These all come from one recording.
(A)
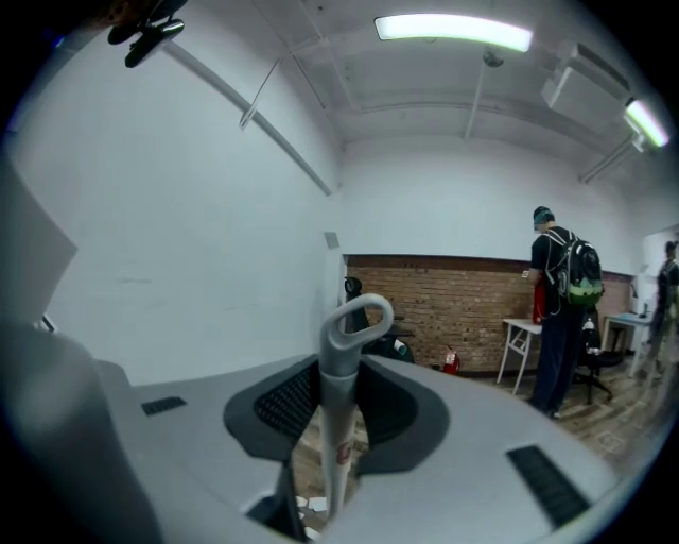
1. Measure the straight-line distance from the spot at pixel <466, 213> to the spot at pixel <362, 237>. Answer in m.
Around 1.25 metres.
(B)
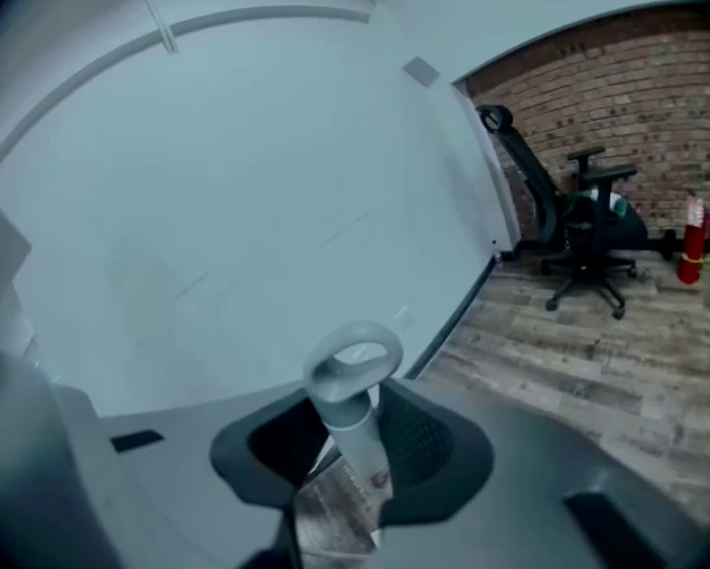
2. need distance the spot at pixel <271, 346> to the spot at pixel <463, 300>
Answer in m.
Around 1.21 metres.
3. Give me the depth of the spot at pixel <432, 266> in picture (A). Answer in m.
Around 1.74 metres.
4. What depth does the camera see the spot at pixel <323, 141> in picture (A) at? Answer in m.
Around 1.50 metres.
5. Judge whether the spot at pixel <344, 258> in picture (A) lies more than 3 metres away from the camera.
No.
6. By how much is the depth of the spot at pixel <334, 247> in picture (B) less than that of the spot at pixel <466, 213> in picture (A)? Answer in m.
0.71 metres.
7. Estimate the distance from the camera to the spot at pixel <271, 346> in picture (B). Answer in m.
Around 0.67 metres.
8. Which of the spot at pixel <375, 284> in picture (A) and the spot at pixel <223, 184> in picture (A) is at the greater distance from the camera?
The spot at pixel <375, 284> in picture (A).
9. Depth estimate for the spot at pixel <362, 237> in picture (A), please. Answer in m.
Around 1.86 metres.
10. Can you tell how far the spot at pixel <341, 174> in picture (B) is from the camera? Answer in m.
Around 0.76 metres.
